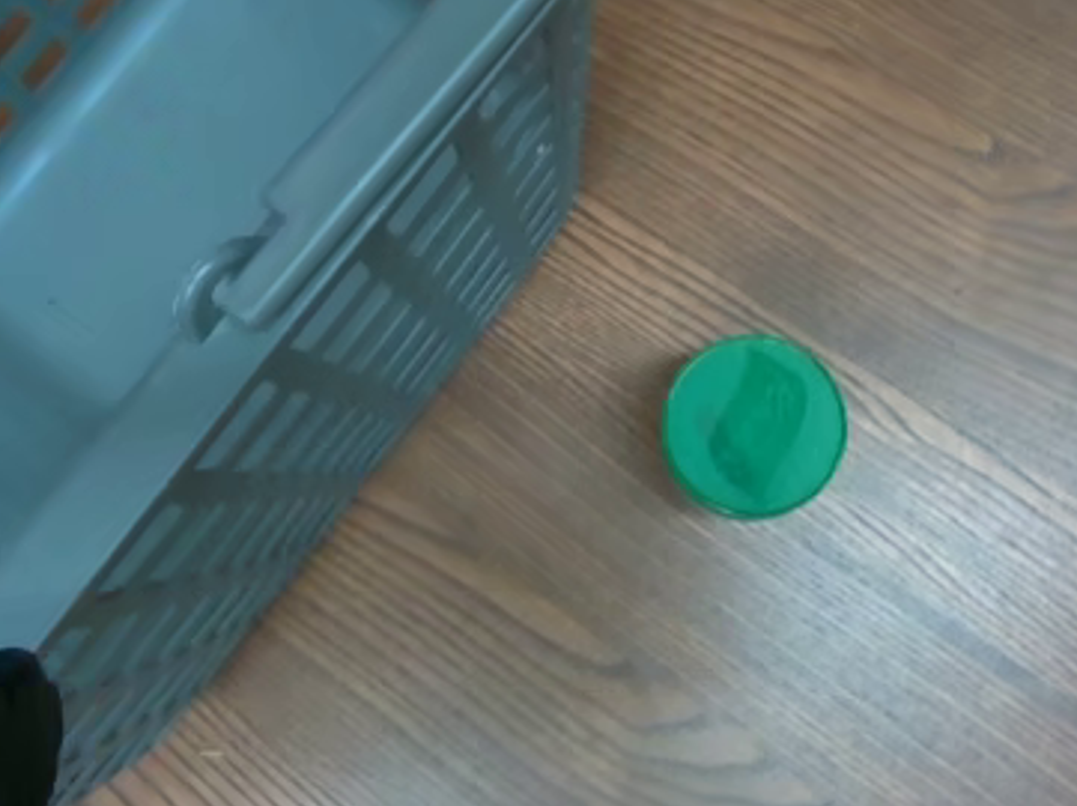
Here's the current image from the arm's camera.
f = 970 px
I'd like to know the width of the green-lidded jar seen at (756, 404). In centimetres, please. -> 6.4 centimetres.
